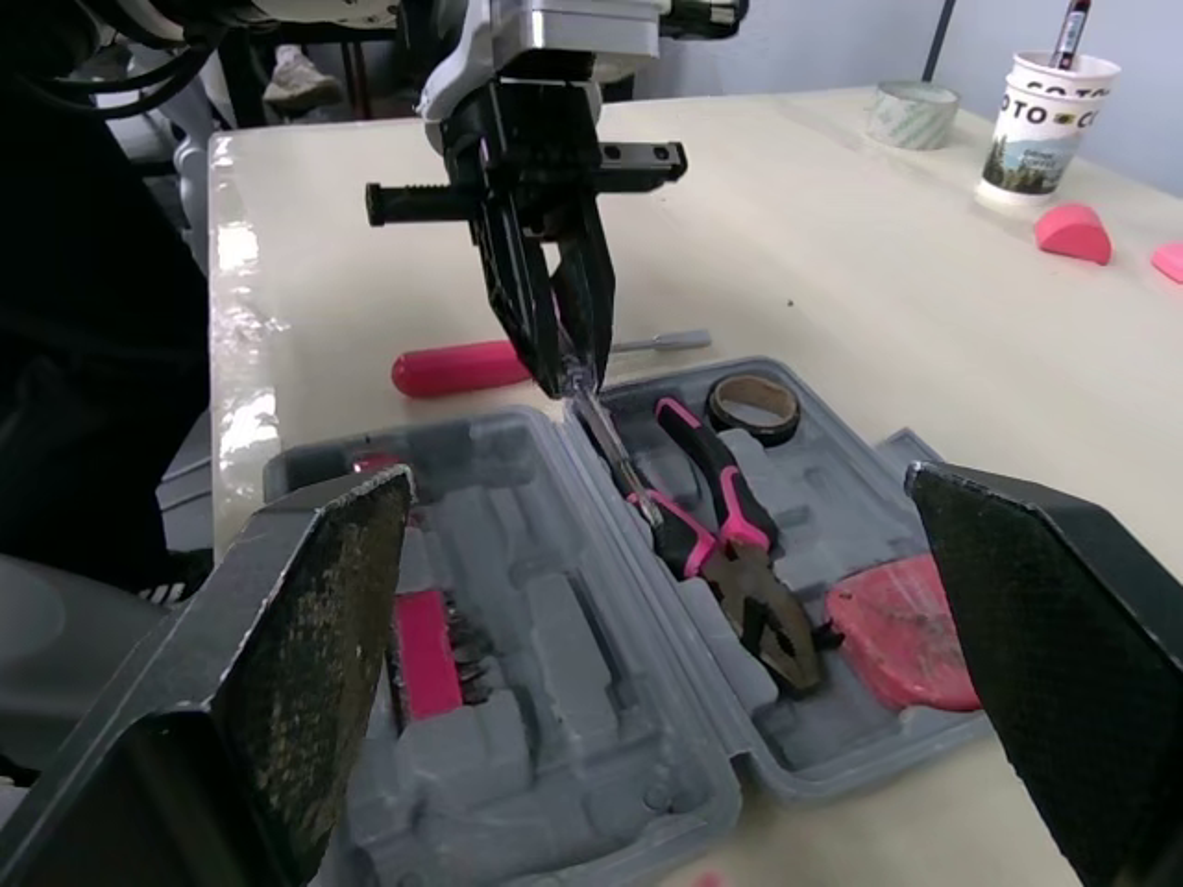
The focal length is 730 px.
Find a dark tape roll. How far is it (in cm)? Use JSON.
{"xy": [753, 405], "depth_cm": 34.3}
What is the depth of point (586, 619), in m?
0.252
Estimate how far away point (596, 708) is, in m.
0.224
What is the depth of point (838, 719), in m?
0.231
